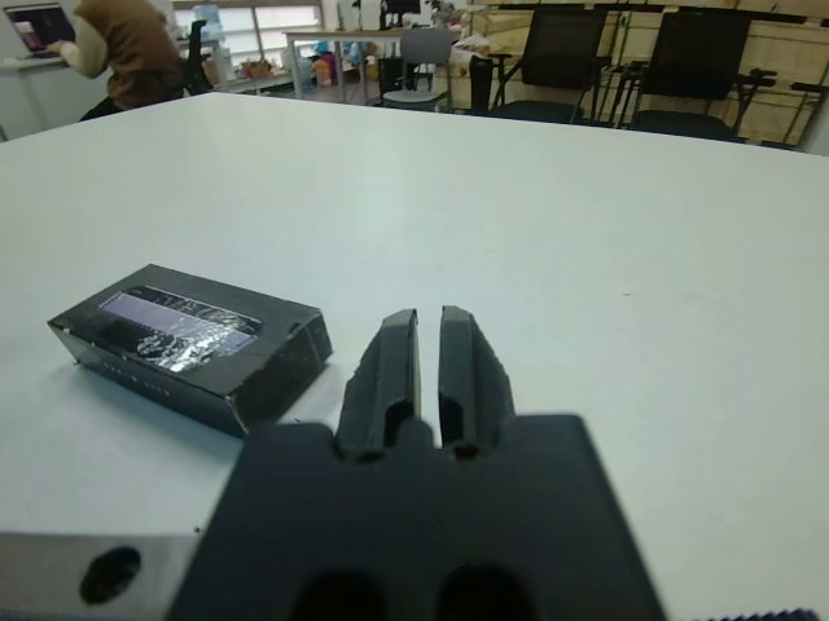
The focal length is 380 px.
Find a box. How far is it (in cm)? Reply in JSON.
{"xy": [226, 355], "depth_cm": 14.7}
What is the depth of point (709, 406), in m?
0.16
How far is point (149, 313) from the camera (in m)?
0.17
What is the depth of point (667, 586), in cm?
10.7
